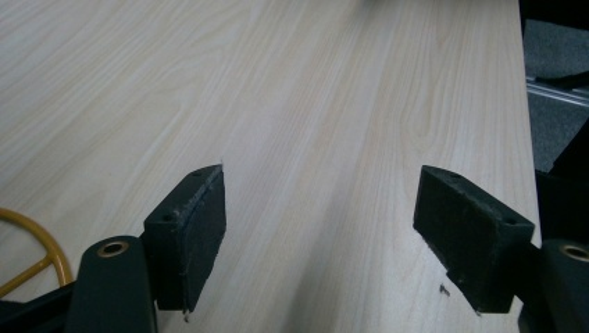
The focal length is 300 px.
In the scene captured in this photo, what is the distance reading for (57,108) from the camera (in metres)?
0.203

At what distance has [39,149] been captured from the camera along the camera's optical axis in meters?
0.184

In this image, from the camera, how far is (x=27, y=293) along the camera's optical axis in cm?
14.1

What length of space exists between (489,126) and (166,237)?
218 millimetres

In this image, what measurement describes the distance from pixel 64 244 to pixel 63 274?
0.055 feet

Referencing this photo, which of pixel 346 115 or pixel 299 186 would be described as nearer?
pixel 299 186

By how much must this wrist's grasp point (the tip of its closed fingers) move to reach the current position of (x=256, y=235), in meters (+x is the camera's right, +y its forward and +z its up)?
(-0.030, 0.046, -0.029)

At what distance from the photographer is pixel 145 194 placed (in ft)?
0.558

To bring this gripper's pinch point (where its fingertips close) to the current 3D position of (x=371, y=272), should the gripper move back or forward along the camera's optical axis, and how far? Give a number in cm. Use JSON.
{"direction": "forward", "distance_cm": 3.7}

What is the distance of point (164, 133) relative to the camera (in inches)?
7.63

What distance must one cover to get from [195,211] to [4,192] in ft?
0.548

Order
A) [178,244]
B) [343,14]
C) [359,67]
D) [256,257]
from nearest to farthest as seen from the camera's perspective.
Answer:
1. [178,244]
2. [256,257]
3. [359,67]
4. [343,14]

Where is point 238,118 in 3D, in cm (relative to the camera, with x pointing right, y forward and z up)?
(-3.8, 20.2, 3.2)

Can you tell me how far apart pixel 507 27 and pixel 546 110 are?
1.190m

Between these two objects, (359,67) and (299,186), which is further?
(359,67)

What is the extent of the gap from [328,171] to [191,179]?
107 millimetres

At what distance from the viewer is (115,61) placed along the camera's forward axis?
230 millimetres

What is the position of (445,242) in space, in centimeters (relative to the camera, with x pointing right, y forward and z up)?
(4.4, 8.8, -2.2)

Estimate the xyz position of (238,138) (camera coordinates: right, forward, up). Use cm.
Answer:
(-3.6, 19.4, 1.8)

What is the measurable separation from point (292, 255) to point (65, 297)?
10.6 centimetres

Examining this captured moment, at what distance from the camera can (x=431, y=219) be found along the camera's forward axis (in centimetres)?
9.5

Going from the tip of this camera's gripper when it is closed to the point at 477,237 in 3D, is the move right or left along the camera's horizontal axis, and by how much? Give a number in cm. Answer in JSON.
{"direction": "right", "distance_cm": 3.6}

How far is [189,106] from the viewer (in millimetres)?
207

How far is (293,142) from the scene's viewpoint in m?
0.193

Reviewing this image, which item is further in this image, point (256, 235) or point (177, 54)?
point (177, 54)

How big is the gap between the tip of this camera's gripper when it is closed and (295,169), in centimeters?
6.9

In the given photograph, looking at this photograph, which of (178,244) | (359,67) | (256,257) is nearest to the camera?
(178,244)
